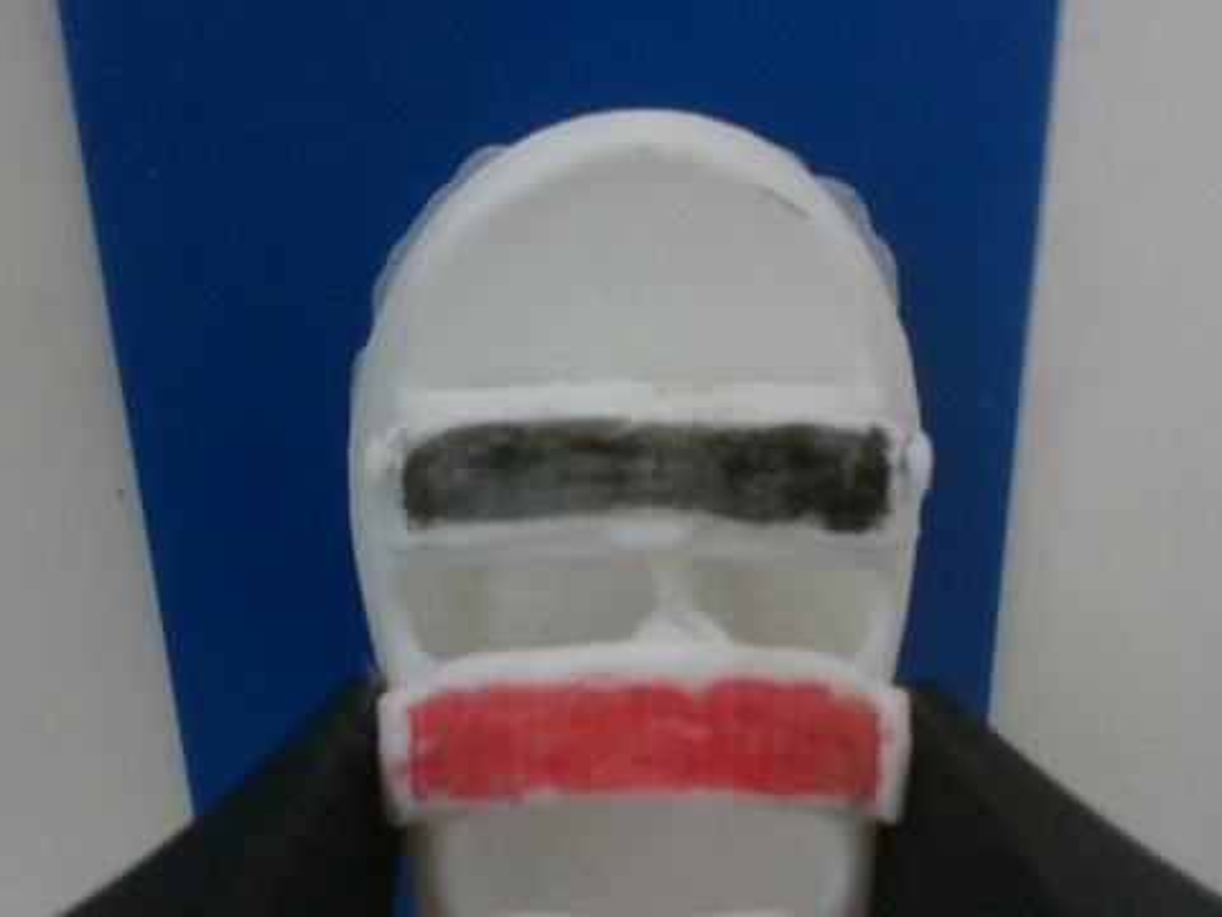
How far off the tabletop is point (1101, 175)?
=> It's 0.000 meters up.
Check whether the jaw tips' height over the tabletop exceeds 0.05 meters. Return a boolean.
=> False
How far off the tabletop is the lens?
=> It's 0.120 meters up.
